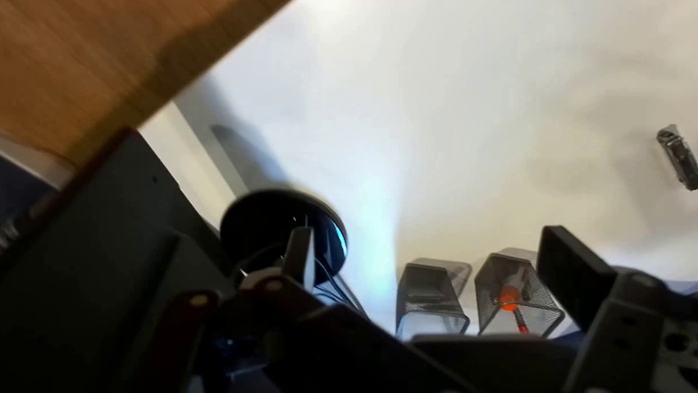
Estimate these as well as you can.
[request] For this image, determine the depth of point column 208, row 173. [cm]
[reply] 58.4cm.
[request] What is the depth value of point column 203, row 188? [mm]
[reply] 598mm.
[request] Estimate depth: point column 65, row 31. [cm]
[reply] 117.4cm.
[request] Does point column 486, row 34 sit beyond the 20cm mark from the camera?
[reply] Yes.
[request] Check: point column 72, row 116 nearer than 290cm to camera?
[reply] Yes.
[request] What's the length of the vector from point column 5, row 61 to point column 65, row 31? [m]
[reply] 0.237m.
